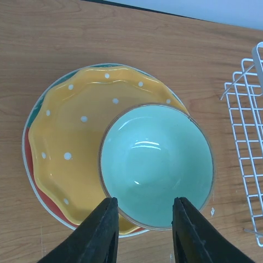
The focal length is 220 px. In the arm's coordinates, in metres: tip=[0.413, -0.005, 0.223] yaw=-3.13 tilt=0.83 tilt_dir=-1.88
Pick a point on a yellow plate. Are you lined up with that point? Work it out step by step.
Yellow plate: pixel (69, 148)
Where the gripper would land if lowered vertically: (94, 208)
Gap right in the picture ≈ -0.038 m
Gap up in the picture ≈ 0.064 m
Picture right, in the arm's axes = (cos(yaw), sin(yaw)) = (cos(-3.13), sin(-3.13)) = (-1.000, -0.012)
Picture up, in the arm's axes = (-sin(yaw), cos(yaw)) = (0.012, -1.000)
Move = gap right × picture right + gap up × picture up = -0.038 × (-1.000, -0.012) + 0.064 × (0.012, -1.000) = (0.039, -0.064) m
Target = tip + move = (0.413, -0.005) + (0.039, -0.064) = (0.452, -0.069) m
Length of the move = √(0.039² + (-0.064)²) = 0.075 m
Lined up (within 0.02 m)? 0.075 ≥ 0.02, so no
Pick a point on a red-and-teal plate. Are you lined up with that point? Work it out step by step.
Red-and-teal plate: pixel (55, 208)
Where the gripper would land if lowered vertically: (94, 208)
Gap right in the picture ≈ -0.045 m
Gap up in the picture ≈ 0.001 m
Picture right, in the arm's axes = (cos(yaw), sin(yaw)) = (cos(-3.13), sin(-3.13)) = (-1.000, -0.012)
Picture up, in the arm's axes = (-sin(yaw), cos(yaw)) = (0.012, -1.000)
Move = gap right × picture right + gap up × picture up = -0.045 × (-1.000, -0.012) + 0.001 × (0.012, -1.000) = (0.045, 0.000) m
Target = tip + move = (0.413, -0.005) + (0.045, 0.000) = (0.458, -0.005) m
Length of the move = √(0.045² + 0.000²) = 0.045 m
Lined up (within 0.02 m)? 0.045 ≥ 0.02, so no
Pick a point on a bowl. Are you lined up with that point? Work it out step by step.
Bowl: pixel (156, 165)
Where the gripper would land if lowered vertically: (94, 208)
Gap right in the picture ≈ 0.057 m
Gap up in the picture ≈ 0.047 m
Picture right, in the arm's axes = (cos(yaw), sin(yaw)) = (cos(-3.13), sin(-3.13)) = (-1.000, -0.012)
Picture up, in the arm's axes = (-sin(yaw), cos(yaw)) = (0.012, -1.000)
Move = gap right × picture right + gap up × picture up = 0.057 × (-1.000, -0.012) + 0.047 × (0.012, -1.000) = (-0.056, -0.048) m
Target = tip + move = (0.413, -0.005) + (-0.056, -0.048) = (0.357, -0.053) m
Length of the move = √((-0.056)² + (-0.048)²) = 0.074 m
Lined up (within 0.02 m)? 0.074 ≥ 0.02, so no
